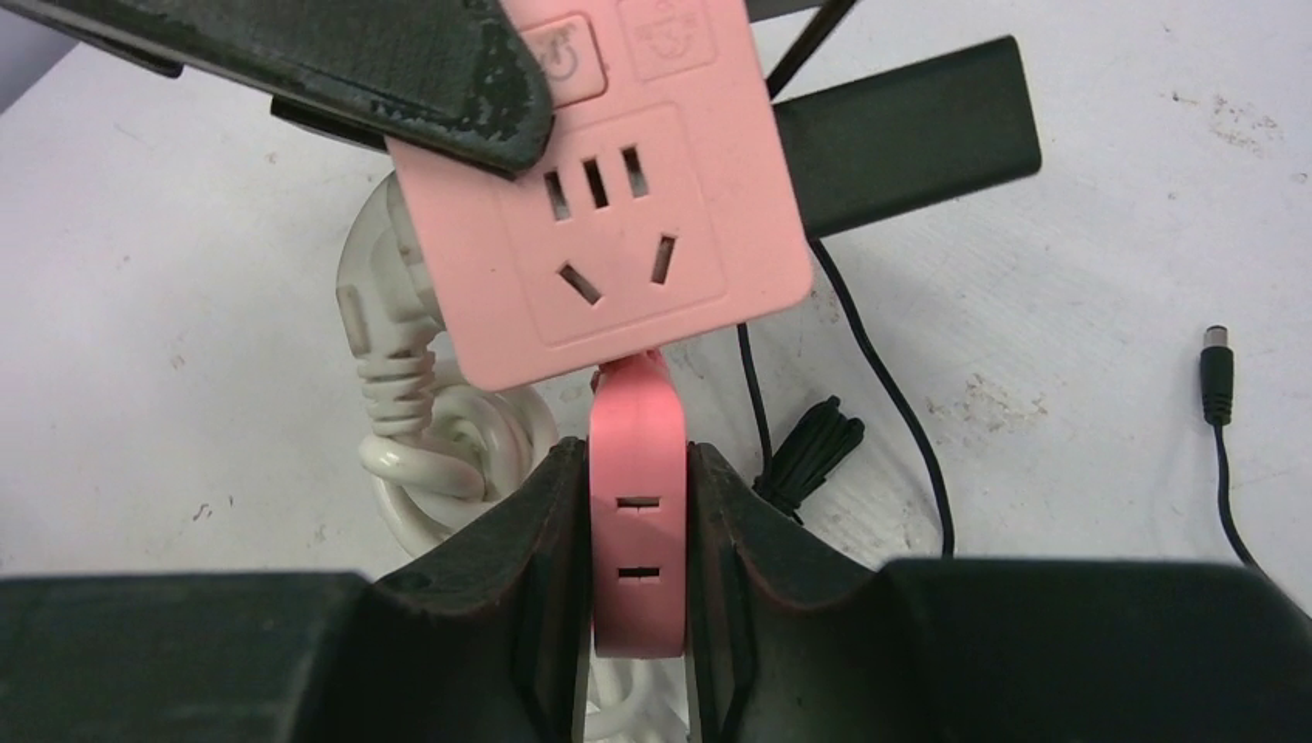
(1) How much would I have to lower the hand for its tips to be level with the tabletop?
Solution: Approximately 101 millimeters.
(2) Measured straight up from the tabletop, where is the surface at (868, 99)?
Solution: Approximately 137 millimeters.
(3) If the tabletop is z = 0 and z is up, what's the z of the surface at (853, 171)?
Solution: Approximately 133 millimeters.
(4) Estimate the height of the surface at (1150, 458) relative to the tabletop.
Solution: Approximately 0 millimeters.
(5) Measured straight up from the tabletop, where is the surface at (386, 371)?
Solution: Approximately 127 millimeters.
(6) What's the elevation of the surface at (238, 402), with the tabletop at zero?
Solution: Approximately 0 millimeters.
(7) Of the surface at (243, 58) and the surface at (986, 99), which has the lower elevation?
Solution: The surface at (986, 99).
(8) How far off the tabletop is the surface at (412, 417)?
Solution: Approximately 116 millimeters.
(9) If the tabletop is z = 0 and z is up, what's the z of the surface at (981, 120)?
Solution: Approximately 132 millimeters.
